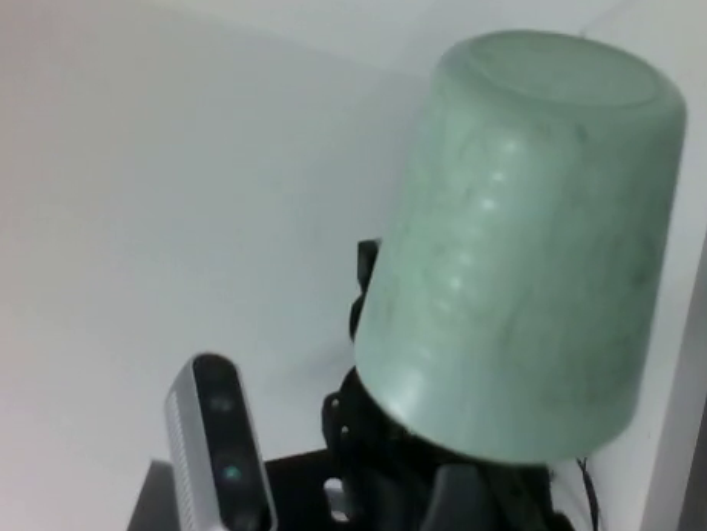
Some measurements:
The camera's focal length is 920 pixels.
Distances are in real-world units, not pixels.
How far is the spot at pixel <293, 187> to the spot at pixel <282, 2>?
0.28m
How far is the spot at pixel <89, 510> to the spot at pixel <298, 43>?
0.77m
How far is the spot at pixel <194, 226> to the spot at pixel <9, 148>?
0.28m
